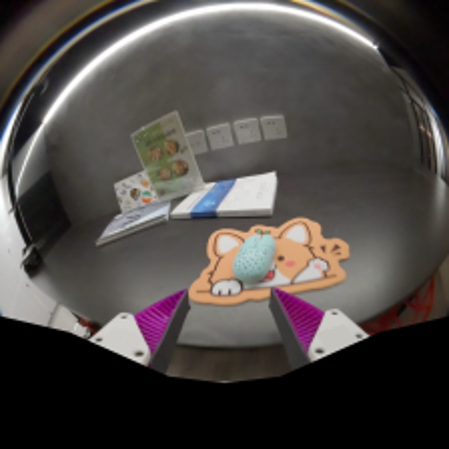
Query: Ignore everything else; how wide is the pale blue-green speckled mouse located at (x=253, y=257)? A rough figure will do.
Result: The pale blue-green speckled mouse located at (x=253, y=257) is roughly 6 centimeters across.
Query: From where this photo was taken, how far away is the pale blue-green speckled mouse located at (x=253, y=257)? A rough figure will do.
Result: From the lens, the pale blue-green speckled mouse located at (x=253, y=257) is about 26 centimeters away.
